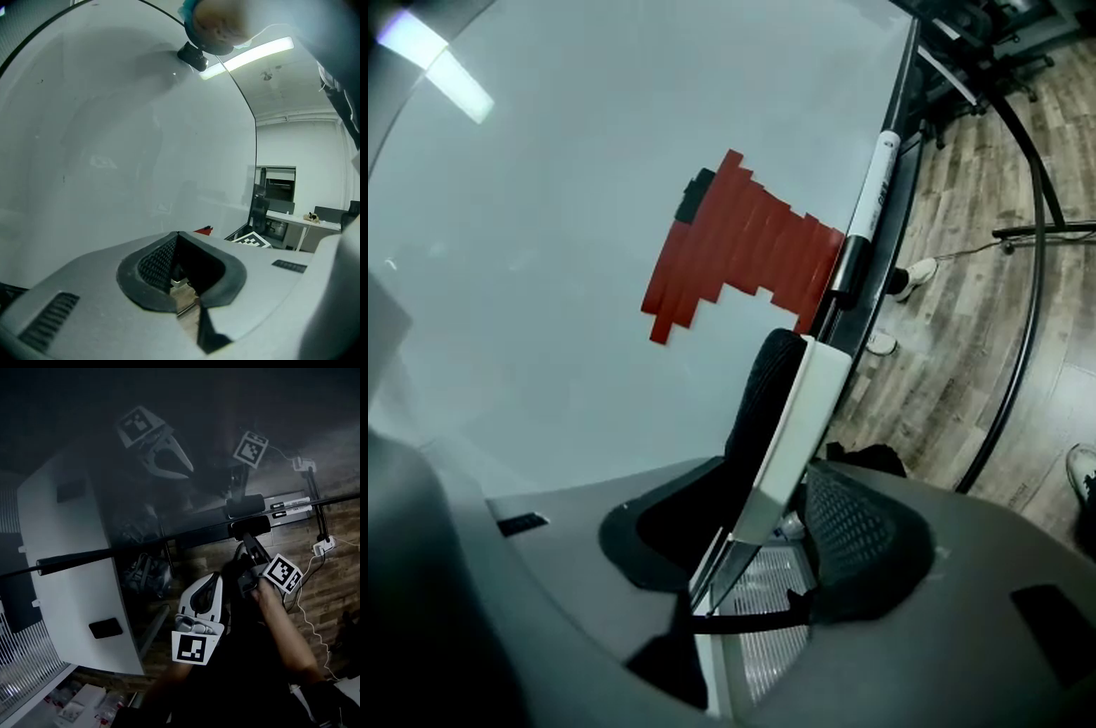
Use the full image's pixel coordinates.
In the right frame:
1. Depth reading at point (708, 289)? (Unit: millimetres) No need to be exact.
116 mm
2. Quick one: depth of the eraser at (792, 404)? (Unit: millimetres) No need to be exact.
84 mm
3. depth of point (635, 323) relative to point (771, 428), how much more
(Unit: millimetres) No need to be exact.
32 mm
